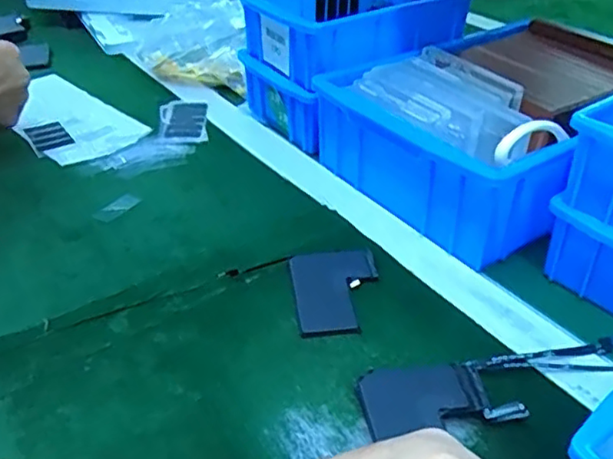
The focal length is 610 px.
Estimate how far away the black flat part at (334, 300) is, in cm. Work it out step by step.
Opposite edges: (290, 276), (378, 276)
Physical size: about 5.8 cm
Size in the image = 378 - 290 = 88 px
Distance = focal length * physical size / size in the image = 610 * 5.8 / 88 = 40.2 cm
